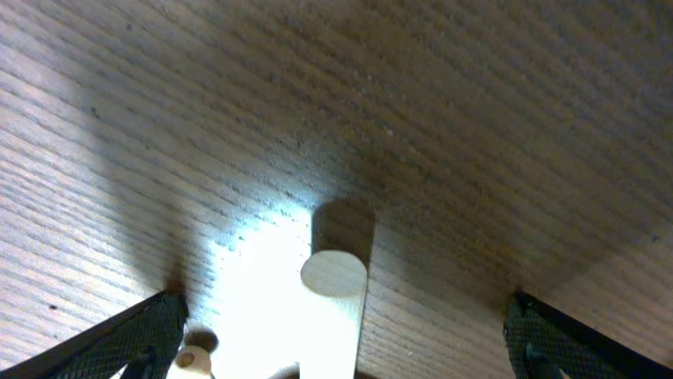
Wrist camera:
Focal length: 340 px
Is point <86, 18> more in the foreground than point <284, 334>? True or false?
true
If I'm looking through this camera, how far away is point <636, 282> (m)? Just the number.
0.094
How much further away from here is point <229, 280> than point <591, 24> (m)? Just the number.
0.027
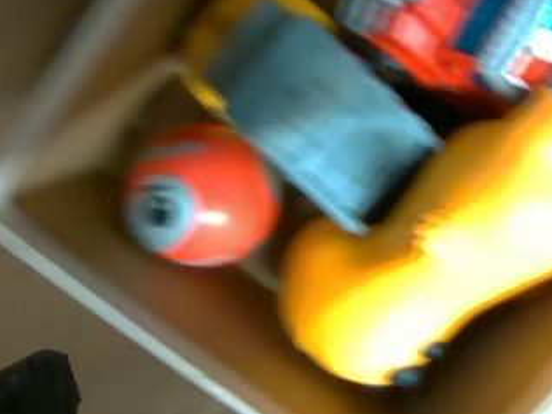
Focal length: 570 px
Is point <63, 23> more in the foreground than point <420, 194>? True or false?
false
If I'm looking through this camera, how far away is point <503, 294> (m)? Just the number.
0.186
How much further away from here is point <462, 378> than point <474, 70> (m)? Just the number.
0.047
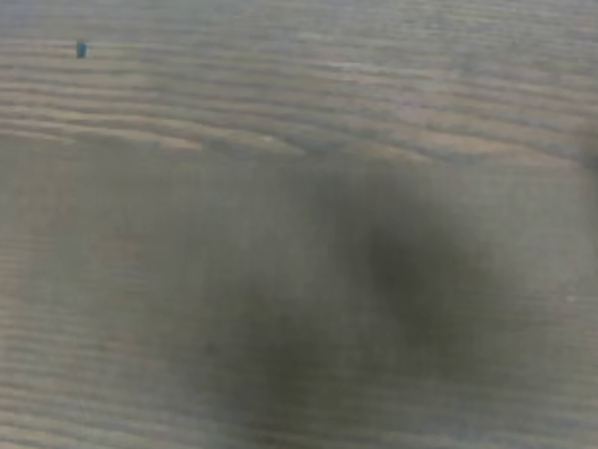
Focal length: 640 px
Is point <187, 448> more in the foreground than point <330, 122>? True or false?
true
If I'm looking through this camera, how far away is point <412, 200> (m)? Just the number.
0.361
How much further away from here is point <136, 183> than point <504, 430> (m)? Just the number.
0.077
